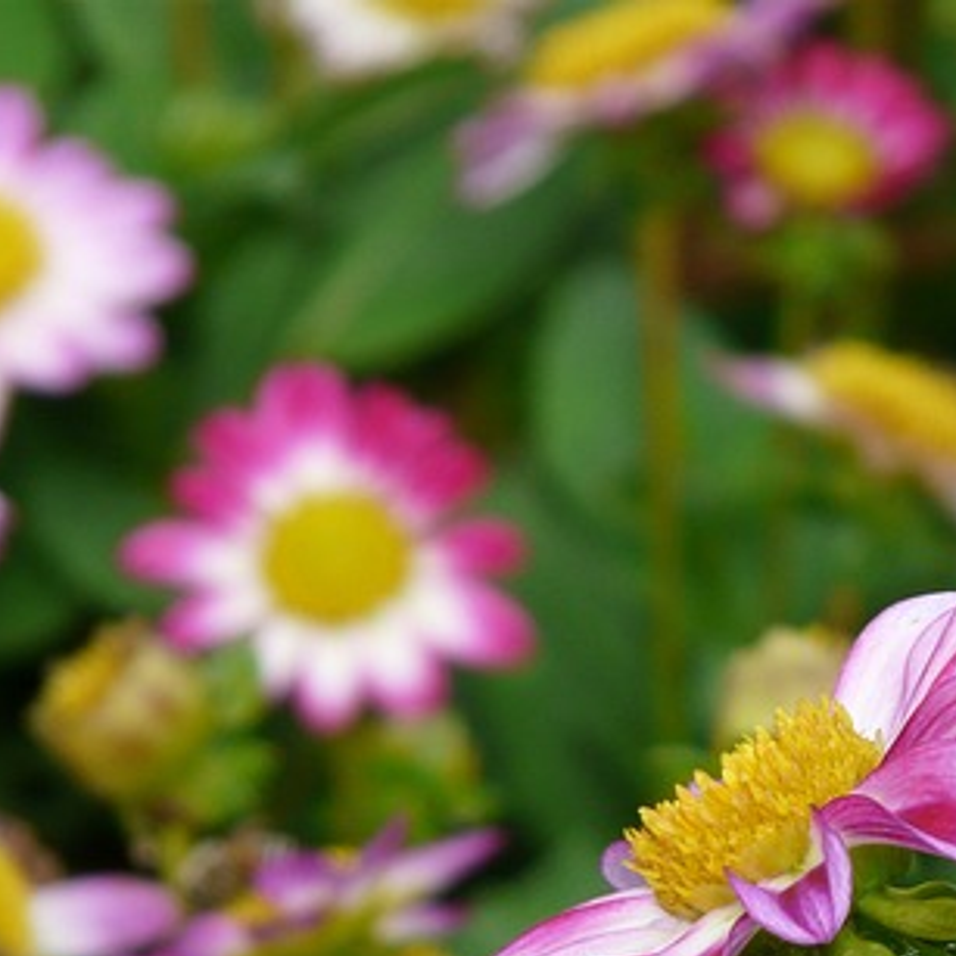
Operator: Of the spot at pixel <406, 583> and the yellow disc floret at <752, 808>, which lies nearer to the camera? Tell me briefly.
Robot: The closer one is the yellow disc floret at <752, 808>.
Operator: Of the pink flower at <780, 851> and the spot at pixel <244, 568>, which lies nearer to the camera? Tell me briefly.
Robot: The closer one is the pink flower at <780, 851>.
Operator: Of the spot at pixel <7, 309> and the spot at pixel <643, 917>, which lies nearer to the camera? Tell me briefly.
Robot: The closer one is the spot at pixel <643, 917>.
